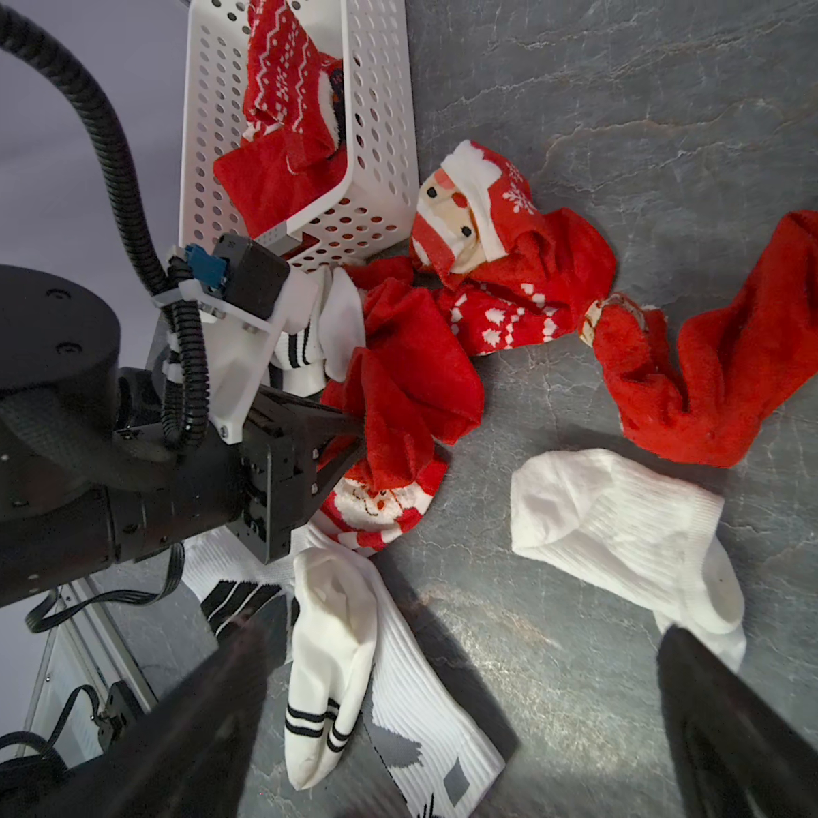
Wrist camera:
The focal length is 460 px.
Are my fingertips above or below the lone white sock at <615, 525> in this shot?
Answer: Below
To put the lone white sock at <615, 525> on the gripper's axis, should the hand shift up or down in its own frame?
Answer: Down
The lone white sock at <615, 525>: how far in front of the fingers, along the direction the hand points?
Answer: About 11.7 centimeters
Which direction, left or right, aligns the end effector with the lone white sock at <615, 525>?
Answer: Right
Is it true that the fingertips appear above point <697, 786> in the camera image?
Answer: Yes
